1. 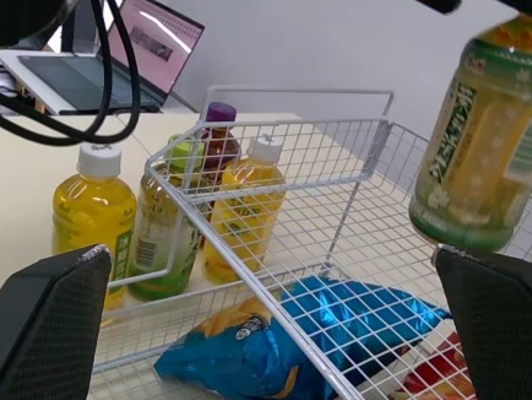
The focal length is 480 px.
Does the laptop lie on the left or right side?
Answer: left
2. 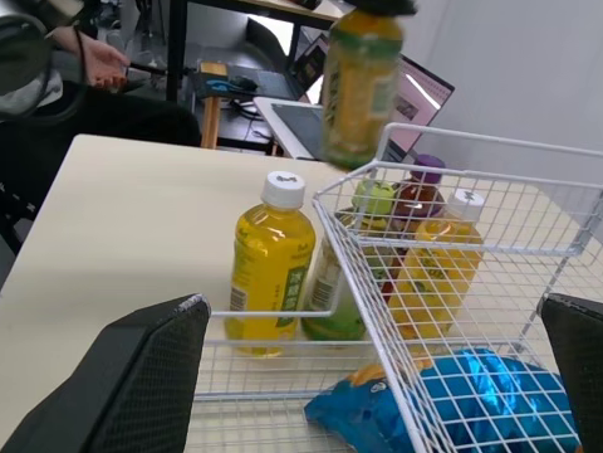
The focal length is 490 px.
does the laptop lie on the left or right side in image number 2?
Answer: right
